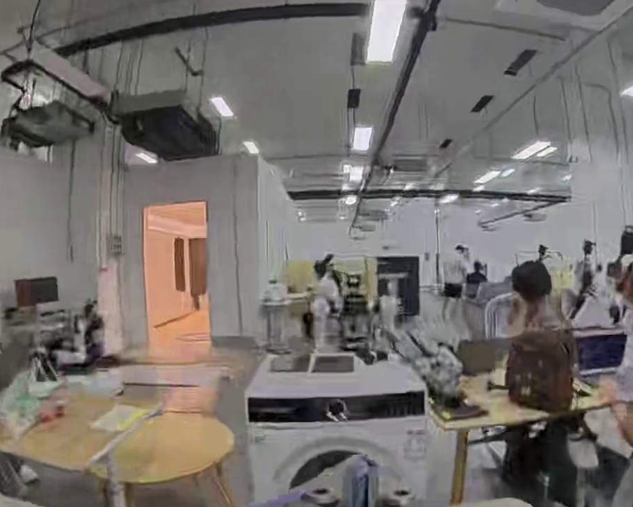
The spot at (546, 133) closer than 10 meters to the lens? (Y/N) Y
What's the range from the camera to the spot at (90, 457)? Roughly 95.5 centimeters from the viewpoint.
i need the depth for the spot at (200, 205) 616.0 centimeters or so.
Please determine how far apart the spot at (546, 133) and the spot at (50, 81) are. The distance is about 800.5 centimeters.
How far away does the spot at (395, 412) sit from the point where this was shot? Depth: 116.5 centimeters.
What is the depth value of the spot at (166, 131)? The spot at (166, 131) sits about 514.2 centimeters away.
